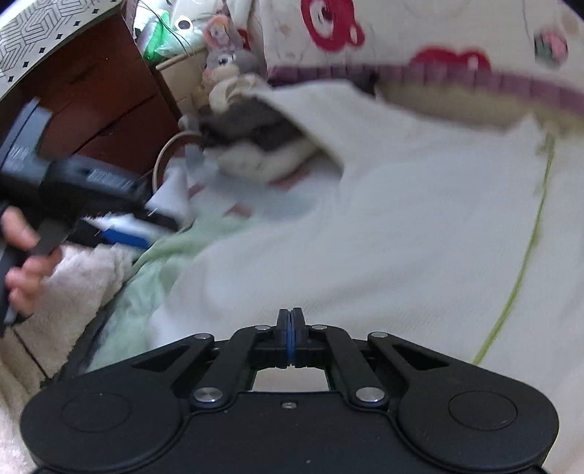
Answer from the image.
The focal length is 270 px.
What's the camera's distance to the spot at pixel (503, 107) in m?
0.369 m
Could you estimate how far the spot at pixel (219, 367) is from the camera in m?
0.067 m
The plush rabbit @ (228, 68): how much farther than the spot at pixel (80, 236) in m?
0.525 m
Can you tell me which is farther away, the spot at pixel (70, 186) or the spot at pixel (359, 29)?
the spot at pixel (359, 29)
